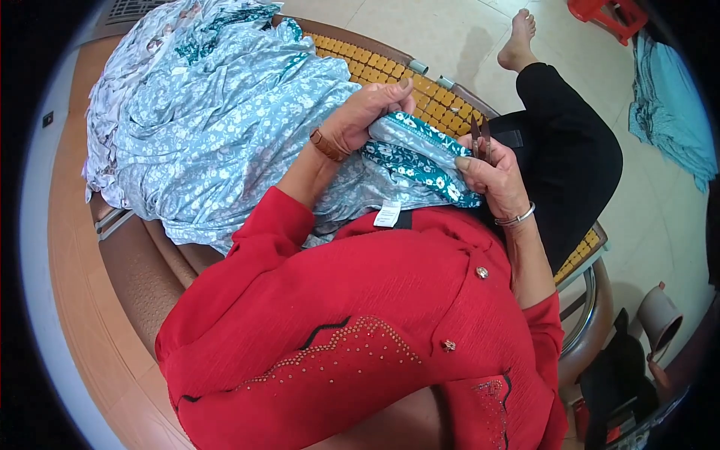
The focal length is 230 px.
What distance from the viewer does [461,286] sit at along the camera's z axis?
0.531ft

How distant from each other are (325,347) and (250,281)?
0.08 m

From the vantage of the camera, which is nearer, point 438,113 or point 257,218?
point 257,218

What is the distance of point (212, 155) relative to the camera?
25.6 centimetres

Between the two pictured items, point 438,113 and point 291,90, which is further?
point 438,113

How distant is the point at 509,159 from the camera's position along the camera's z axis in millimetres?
215

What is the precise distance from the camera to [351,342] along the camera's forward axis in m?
0.12

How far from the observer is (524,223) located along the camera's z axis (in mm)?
230

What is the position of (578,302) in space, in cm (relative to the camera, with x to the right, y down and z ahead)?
(55.6, 18.9, 41.1)

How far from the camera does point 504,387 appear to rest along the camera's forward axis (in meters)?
0.13

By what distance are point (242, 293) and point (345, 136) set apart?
192 millimetres

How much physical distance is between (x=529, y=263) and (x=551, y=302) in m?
0.07

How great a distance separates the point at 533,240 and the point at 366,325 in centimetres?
23.3

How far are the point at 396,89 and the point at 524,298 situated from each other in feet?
1.00

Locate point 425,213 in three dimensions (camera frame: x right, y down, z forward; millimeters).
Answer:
(66, -23, 286)

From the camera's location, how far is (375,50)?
35.5 centimetres

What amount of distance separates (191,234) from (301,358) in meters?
0.32

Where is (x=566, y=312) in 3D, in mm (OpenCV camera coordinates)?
(522, 216, 426)

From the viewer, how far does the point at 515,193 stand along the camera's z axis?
0.21 m

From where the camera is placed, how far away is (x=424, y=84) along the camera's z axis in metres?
0.37
